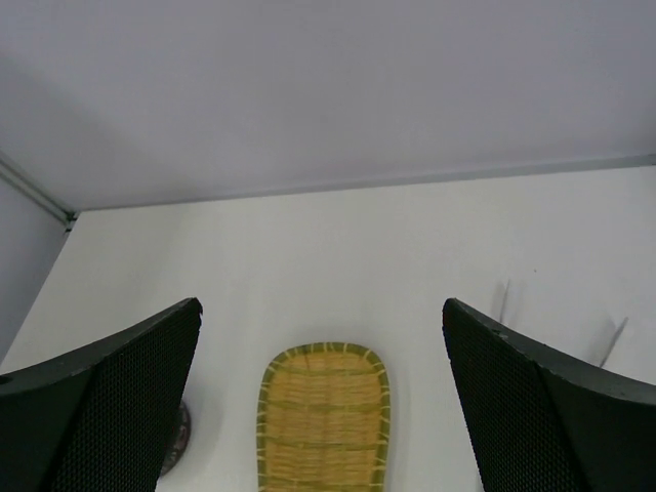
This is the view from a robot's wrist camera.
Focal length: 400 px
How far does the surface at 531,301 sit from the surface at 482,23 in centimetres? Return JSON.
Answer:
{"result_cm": 35.4}
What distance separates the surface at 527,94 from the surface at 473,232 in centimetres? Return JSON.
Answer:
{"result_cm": 20.3}
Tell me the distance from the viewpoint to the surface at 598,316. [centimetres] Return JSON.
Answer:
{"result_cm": 50.0}
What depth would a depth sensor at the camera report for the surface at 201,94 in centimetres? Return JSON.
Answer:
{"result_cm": 59.8}
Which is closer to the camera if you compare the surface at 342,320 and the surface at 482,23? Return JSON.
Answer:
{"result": "surface at 482,23"}
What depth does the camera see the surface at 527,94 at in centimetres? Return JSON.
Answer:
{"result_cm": 54.3}
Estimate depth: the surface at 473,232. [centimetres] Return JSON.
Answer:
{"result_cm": 60.8}
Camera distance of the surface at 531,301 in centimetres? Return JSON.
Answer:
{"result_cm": 53.0}
